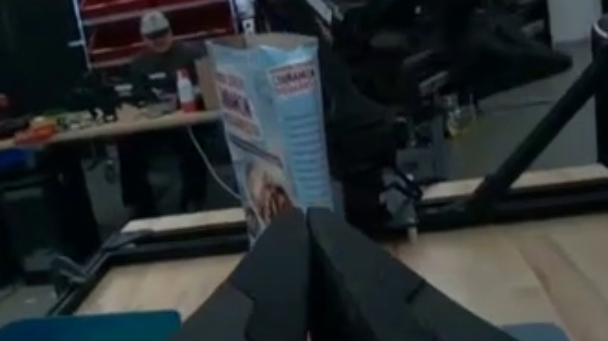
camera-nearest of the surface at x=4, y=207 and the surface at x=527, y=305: surface at x=527, y=305
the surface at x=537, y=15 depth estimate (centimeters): 58
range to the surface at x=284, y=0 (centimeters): 79
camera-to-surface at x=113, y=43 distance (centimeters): 419
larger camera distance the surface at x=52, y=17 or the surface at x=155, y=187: surface at x=52, y=17
